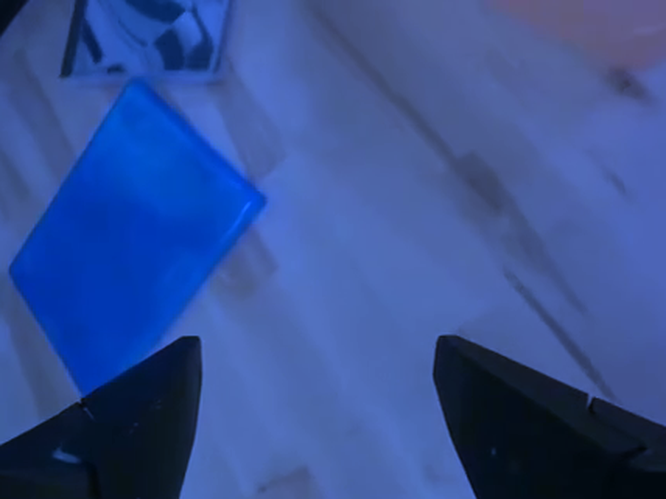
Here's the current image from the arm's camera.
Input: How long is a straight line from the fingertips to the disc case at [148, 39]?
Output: 30.2cm.
